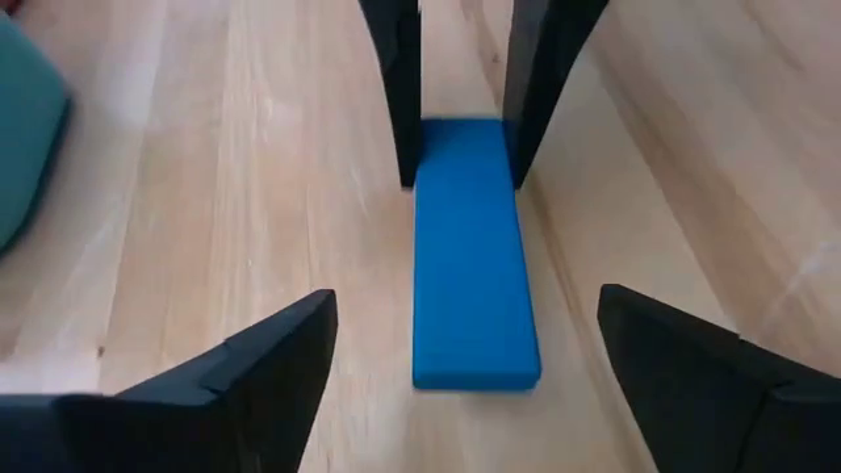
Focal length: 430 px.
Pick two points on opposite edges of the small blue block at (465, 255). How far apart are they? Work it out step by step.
Real size ≈ 2.8 cm
Edge pixels: (415, 255), (523, 255)
Apparent size = 523 - 415 = 108 px
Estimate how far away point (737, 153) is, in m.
0.158
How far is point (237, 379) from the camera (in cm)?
6.4
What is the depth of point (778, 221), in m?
0.144
